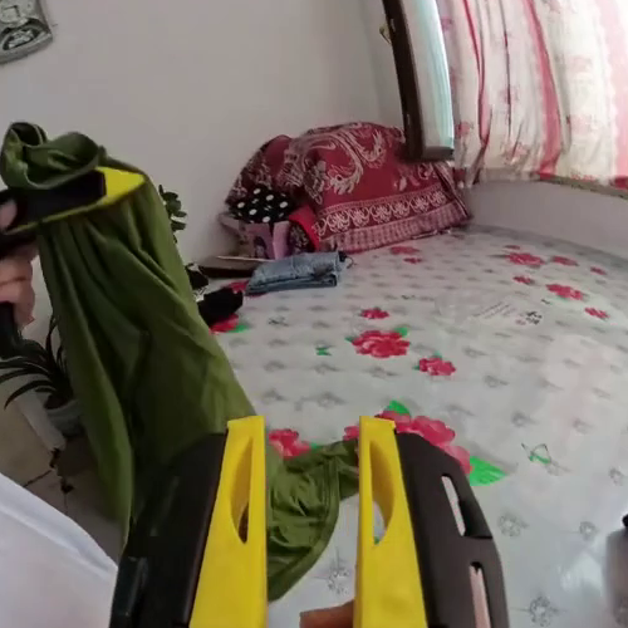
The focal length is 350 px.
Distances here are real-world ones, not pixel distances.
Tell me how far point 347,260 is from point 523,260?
3.384 ft

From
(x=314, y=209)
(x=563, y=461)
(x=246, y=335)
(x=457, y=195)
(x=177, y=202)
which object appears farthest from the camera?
(x=457, y=195)

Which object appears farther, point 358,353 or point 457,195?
point 457,195

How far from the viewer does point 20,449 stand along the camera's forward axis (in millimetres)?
1784

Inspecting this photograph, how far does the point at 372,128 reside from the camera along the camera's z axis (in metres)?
2.329

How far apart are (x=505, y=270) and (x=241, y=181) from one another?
1.786 meters

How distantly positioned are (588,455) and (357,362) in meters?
0.663

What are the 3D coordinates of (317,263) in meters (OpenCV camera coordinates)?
(0.017, -0.253, 1.785)

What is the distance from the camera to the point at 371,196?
7.619 ft

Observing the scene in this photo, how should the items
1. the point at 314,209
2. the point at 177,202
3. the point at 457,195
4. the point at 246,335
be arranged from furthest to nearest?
1. the point at 457,195
2. the point at 314,209
3. the point at 177,202
4. the point at 246,335

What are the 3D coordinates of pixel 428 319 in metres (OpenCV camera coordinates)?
(0.419, 0.007, 1.284)

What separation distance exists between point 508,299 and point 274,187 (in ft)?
5.262

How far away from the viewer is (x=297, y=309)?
4.869 feet

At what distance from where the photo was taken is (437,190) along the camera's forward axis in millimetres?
2612

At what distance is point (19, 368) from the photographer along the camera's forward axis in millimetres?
1631

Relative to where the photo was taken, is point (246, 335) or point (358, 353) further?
point (246, 335)

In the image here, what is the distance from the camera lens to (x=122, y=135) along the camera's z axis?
1991 mm

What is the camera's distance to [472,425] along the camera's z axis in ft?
2.411

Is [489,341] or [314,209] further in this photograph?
[314,209]

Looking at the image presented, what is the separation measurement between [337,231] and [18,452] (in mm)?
2584

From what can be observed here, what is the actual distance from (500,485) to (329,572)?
1.204 ft

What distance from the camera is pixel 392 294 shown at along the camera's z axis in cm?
155.1

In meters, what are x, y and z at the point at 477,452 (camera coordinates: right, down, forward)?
(0.347, 0.265, 0.653)
